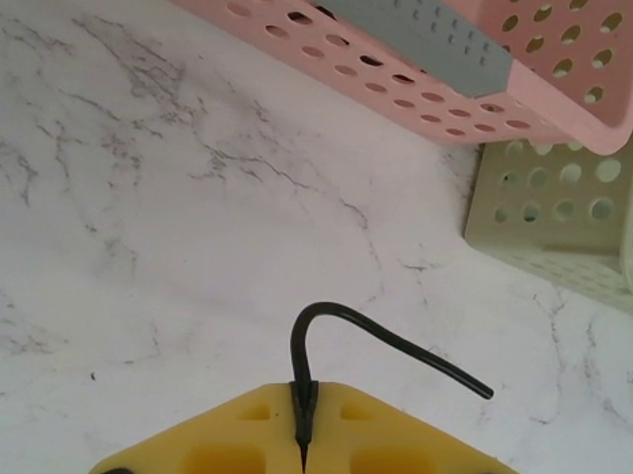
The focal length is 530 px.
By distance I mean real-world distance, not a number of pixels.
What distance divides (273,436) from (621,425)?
34.4cm

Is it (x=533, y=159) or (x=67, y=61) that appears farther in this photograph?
(x=533, y=159)

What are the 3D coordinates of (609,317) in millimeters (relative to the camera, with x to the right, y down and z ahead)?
(180, 50, 326)

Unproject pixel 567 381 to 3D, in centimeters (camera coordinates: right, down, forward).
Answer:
(14.5, 8.3, 30.5)

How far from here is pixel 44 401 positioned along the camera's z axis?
163mm

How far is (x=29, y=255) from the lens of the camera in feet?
0.527

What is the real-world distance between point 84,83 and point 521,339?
0.789ft

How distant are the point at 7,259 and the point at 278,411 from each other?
0.120m

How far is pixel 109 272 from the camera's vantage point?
0.173 metres

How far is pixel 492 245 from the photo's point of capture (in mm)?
242

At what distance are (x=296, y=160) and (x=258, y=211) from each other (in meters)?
0.026

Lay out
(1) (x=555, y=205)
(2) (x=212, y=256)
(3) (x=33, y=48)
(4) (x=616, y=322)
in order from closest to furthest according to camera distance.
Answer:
(3) (x=33, y=48) < (2) (x=212, y=256) < (1) (x=555, y=205) < (4) (x=616, y=322)

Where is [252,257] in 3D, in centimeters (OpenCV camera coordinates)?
(-2.4, 0.8, 20.1)

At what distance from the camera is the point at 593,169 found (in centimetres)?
20.3

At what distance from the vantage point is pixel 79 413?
0.168 meters

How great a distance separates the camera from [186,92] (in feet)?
0.612

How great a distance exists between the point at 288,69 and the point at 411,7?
0.084 m

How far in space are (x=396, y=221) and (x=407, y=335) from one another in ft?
0.171

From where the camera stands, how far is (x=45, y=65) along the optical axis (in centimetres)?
16.3

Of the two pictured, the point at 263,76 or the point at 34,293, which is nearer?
the point at 34,293

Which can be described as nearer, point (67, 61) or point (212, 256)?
point (67, 61)

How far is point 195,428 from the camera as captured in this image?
0.074m

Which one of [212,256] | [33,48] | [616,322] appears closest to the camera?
[33,48]
